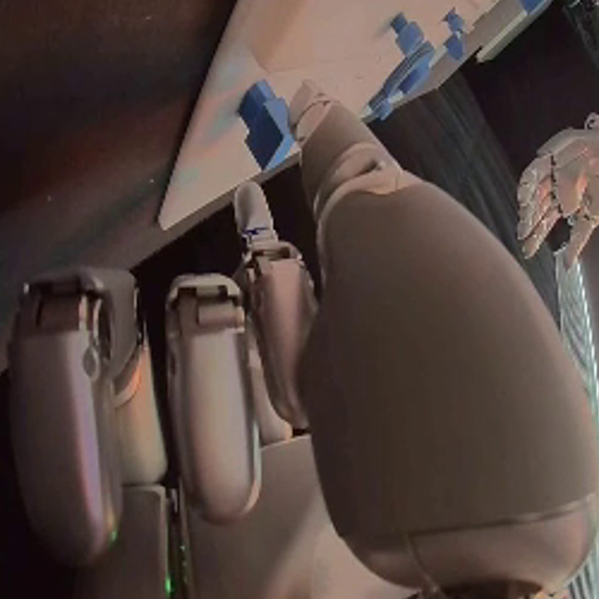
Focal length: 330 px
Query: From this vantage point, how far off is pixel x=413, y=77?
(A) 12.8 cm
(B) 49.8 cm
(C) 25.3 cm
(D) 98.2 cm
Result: (C)
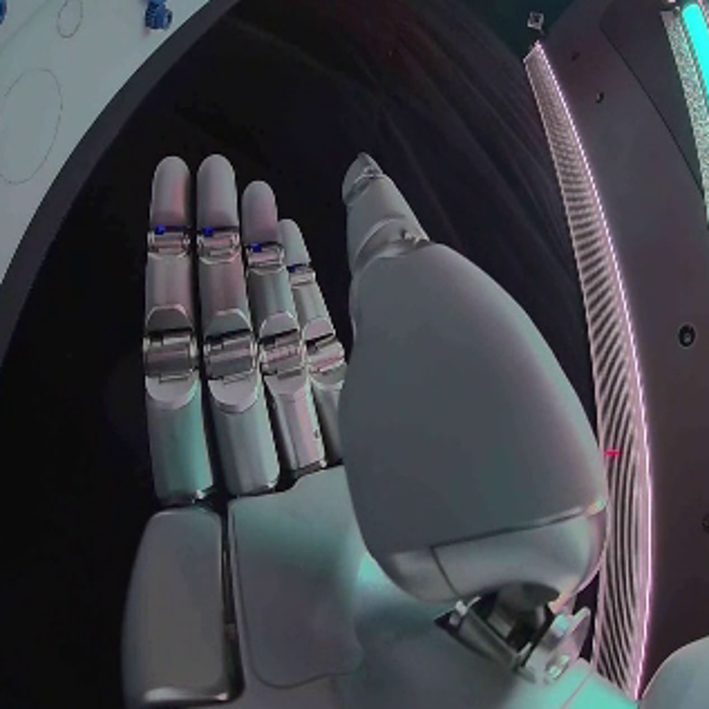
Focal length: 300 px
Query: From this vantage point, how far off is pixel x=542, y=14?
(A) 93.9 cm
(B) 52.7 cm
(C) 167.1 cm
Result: (C)
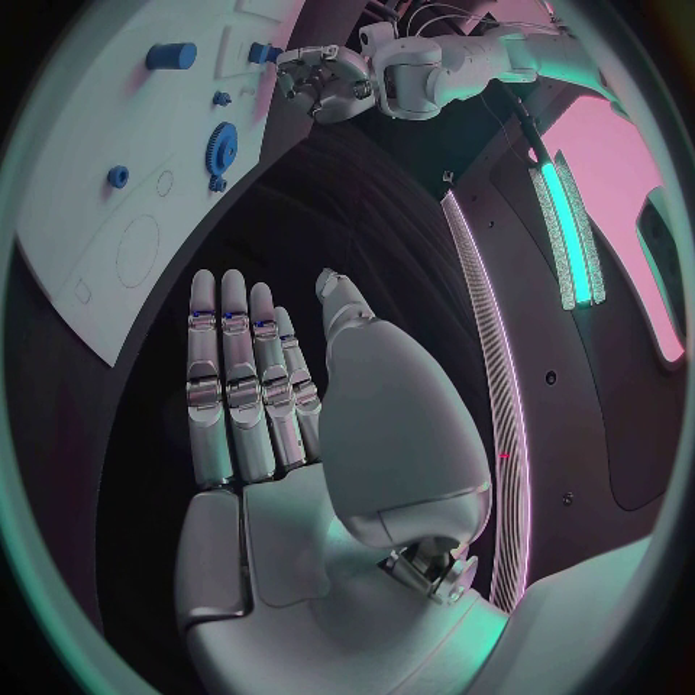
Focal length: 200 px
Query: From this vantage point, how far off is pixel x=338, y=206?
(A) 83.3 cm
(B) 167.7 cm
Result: (A)
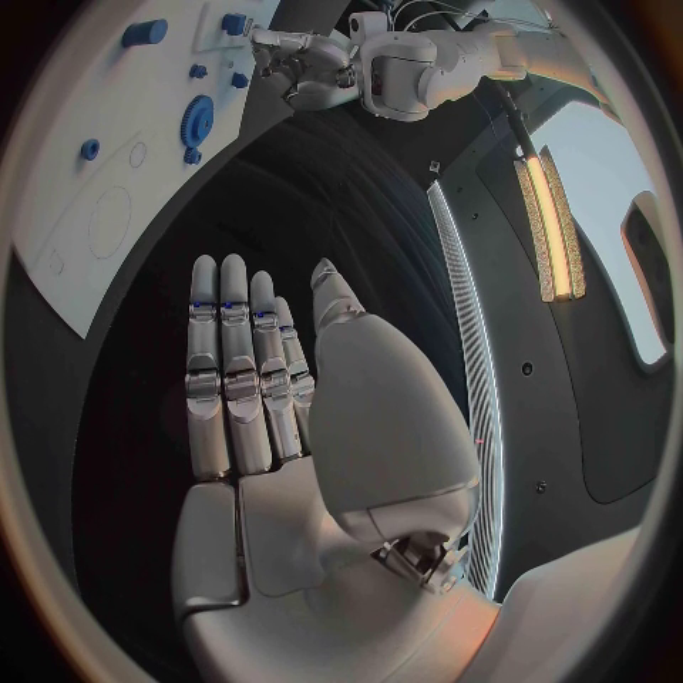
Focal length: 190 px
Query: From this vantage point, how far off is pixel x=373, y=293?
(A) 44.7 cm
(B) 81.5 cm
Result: (B)
